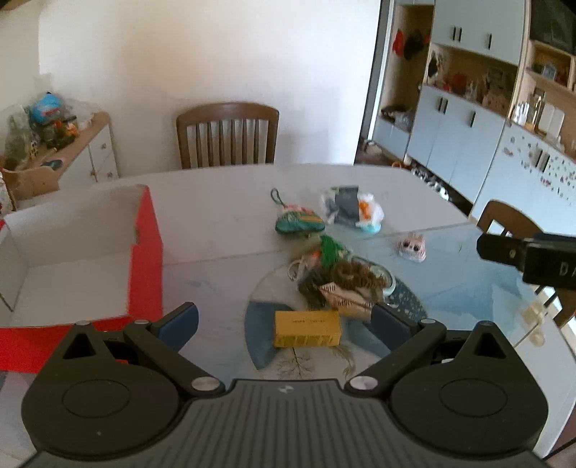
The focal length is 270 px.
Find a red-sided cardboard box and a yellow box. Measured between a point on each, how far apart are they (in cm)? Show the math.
Red-sided cardboard box: pixel (85, 257), depth ≈ 33.5 cm
Yellow box: pixel (310, 327), depth ≈ 26.5 cm
Difference across the image ≈ 34.4 cm
Depth difference = 33.5 - 26.5 = 7.0 cm
Straight-line distance = √(difference across the image² + depth difference²) = √(34.4² + 7.0²) = 35.1 cm
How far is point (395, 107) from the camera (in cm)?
264.7
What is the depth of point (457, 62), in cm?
176.3
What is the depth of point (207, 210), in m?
0.46
